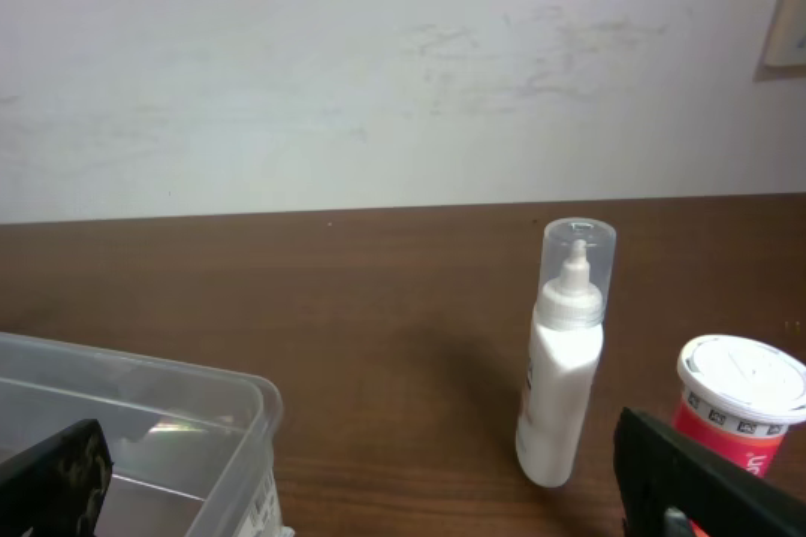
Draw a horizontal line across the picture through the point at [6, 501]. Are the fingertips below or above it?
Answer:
above
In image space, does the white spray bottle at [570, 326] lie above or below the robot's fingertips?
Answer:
above
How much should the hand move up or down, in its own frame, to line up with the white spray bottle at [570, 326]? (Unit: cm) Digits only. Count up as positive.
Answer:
-4.5
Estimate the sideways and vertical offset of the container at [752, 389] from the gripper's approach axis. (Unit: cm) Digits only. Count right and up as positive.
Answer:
(15.3, -4.4)
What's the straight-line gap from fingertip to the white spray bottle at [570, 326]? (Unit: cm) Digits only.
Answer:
16.4
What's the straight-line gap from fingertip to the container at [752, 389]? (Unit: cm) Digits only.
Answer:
17.5
